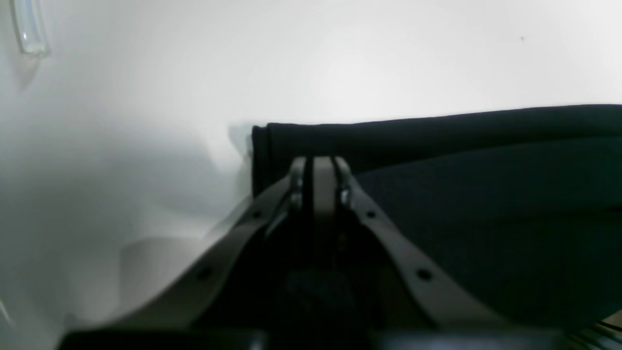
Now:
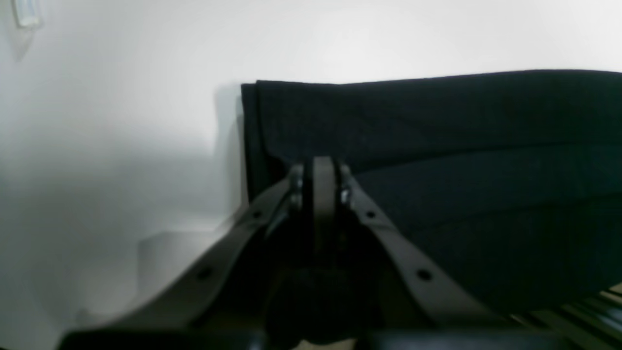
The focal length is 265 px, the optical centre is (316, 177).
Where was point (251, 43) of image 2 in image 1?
[263, 79]
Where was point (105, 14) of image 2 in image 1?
[115, 45]
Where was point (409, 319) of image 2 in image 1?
on the gripper
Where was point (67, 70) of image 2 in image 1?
[72, 100]
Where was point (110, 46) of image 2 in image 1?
[119, 77]
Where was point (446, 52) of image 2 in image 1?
[455, 93]
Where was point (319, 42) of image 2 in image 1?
[330, 80]
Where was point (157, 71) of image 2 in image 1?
[166, 104]
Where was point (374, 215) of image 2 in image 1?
on the gripper
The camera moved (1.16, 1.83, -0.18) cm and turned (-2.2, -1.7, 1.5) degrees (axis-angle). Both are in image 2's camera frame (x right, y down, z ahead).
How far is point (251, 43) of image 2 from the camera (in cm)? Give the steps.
Same point in image 1: (263, 79)
Lens distortion: small
Without the rotation = (263, 79) rotated by (2.2, 1.7, -1.5) degrees = (268, 69)
Parallax in y = 69 - 43 = 26 px
Pixels from centre = 69 - 177 = -108 px
Depth = (focal length * move down - pixels from centre * move ahead) / parallax = (265 * 1.83 - (-108) * (-0.18)) / 26 = (484.95 - 19.44) / 26 = 465.51 / 26 = 17.9 cm
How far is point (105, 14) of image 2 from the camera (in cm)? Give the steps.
Same point in image 1: (115, 45)
Lens distortion: small
Without the rotation = (115, 45) rotated by (2.2, 1.7, -1.5) degrees = (120, 40)
Parallax in y = 40 - 14 = 26 px
Pixels from centre = 40 - 177 = -137 px
Depth = (focal length * move down - pixels from centre * move ahead) / parallax = (265 * 1.83 - (-137) * (-0.18)) / 26 = (484.95 - 24.66) / 26 = 460.29 / 26 = 17.7 cm
